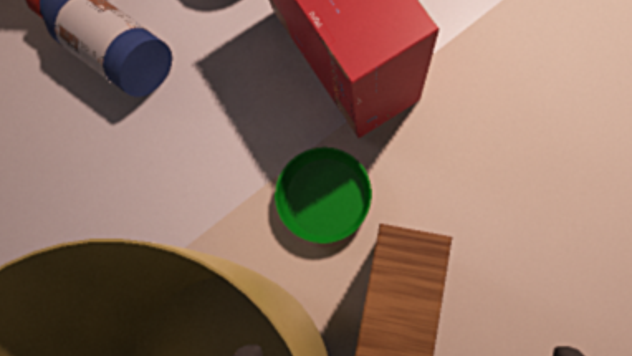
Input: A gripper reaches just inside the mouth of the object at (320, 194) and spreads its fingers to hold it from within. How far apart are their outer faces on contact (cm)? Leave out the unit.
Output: 6.2
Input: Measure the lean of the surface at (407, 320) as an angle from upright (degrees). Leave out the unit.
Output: 90
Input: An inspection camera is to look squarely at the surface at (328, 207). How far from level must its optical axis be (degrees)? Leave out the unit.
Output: 90
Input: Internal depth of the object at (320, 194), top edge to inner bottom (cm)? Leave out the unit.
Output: 1.2
